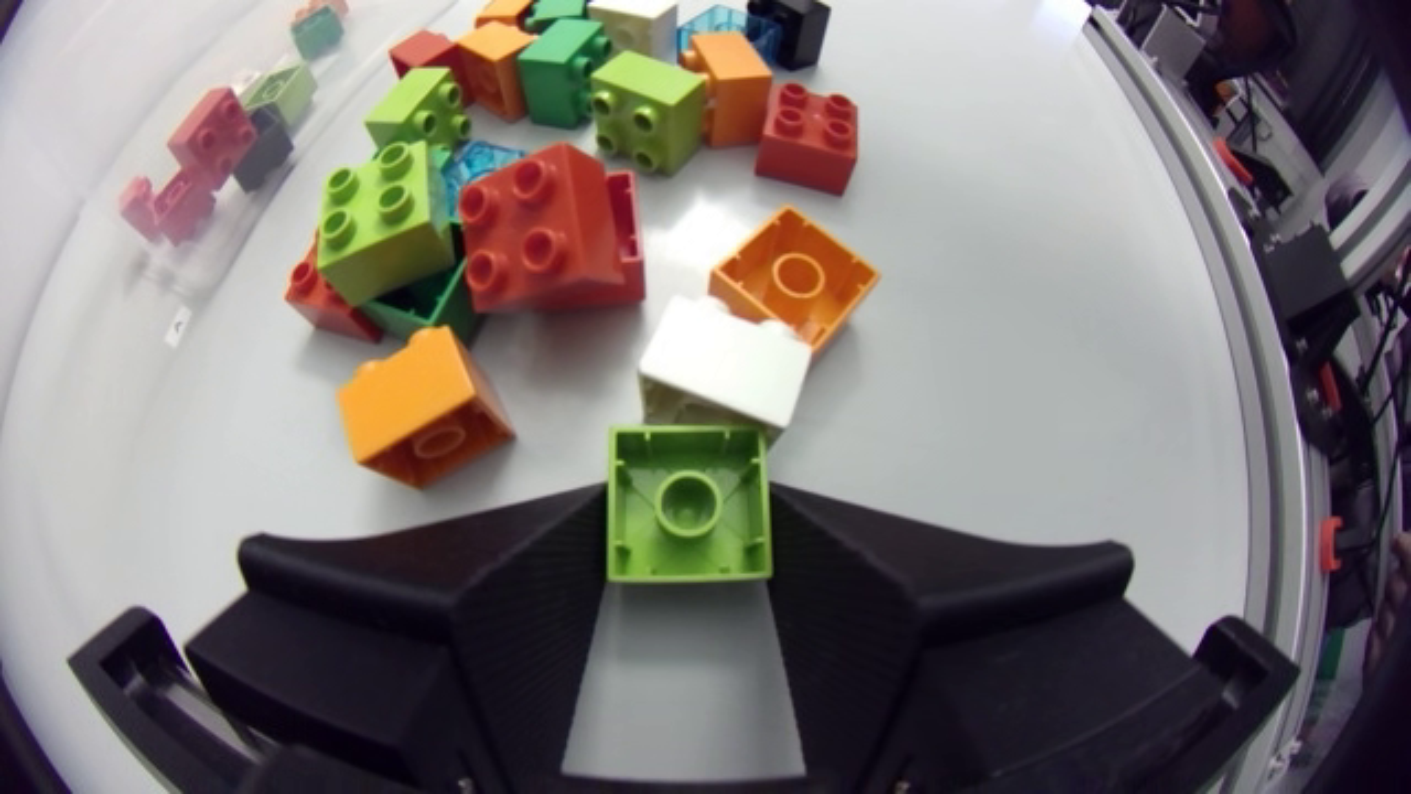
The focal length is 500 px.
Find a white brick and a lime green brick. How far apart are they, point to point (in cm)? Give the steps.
White brick: at (724, 365), depth ≈ 9.8 cm
Lime green brick: at (691, 503), depth ≈ 10.6 cm
Difference across the image ≈ 3.1 cm
Depth difference = 10.6 − 9.8 = 0.8 cm
Distance = √(difference across the image² + depth difference²) = √(3.1² + 0.8²) = 3.2 cm
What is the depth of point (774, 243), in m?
0.131
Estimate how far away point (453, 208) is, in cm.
12.6
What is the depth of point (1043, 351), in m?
0.138
